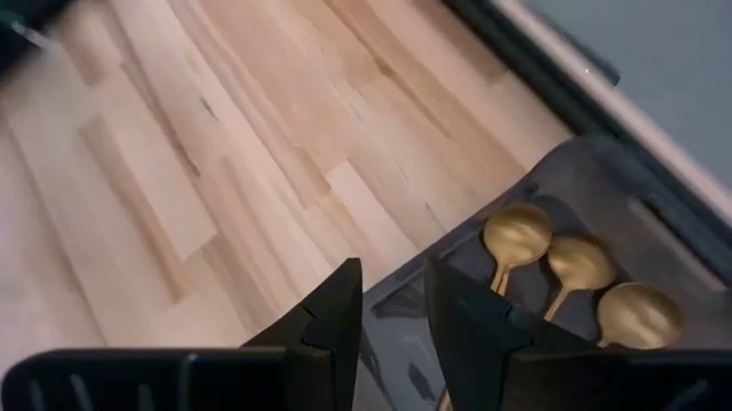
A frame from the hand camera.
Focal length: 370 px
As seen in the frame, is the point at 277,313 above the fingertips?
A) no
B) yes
A)
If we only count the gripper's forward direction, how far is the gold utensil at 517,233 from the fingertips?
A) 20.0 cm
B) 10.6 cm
B)
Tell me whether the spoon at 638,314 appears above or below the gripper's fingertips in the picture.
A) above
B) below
B)
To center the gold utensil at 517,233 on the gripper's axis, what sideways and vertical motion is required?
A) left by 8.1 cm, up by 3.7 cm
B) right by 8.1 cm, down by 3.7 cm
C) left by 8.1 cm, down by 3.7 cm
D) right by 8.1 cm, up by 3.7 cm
B)
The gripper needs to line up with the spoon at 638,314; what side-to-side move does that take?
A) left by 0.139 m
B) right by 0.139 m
B)
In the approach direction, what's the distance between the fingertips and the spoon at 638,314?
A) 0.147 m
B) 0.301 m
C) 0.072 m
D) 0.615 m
C)
